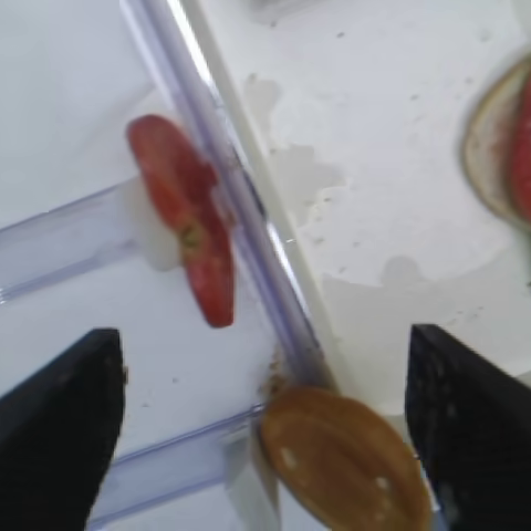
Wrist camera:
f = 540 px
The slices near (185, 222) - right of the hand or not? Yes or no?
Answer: No
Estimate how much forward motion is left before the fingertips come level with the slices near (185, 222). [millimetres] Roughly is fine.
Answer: Still 96 mm.
